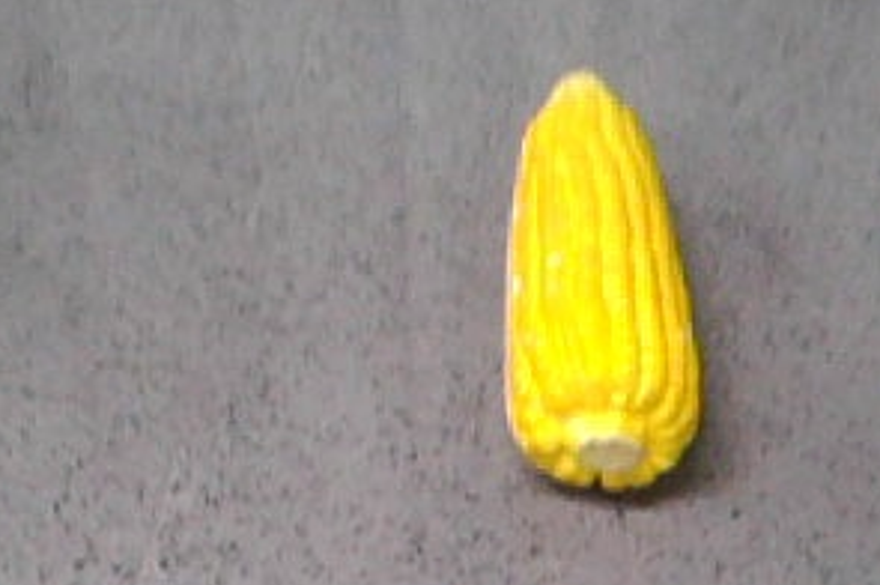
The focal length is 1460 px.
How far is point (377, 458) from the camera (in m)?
0.414
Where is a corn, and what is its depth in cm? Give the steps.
Location: (604, 353)
Edges: (508, 282), (684, 282)
Size in pixels = 684 - 508 = 176 px
Physical size: about 4.8 cm
Depth = focal length * physical size / size in pixels = 1460 * 4.8 / 176 = 39.8 cm
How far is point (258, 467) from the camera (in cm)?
41.3
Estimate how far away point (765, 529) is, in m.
0.390
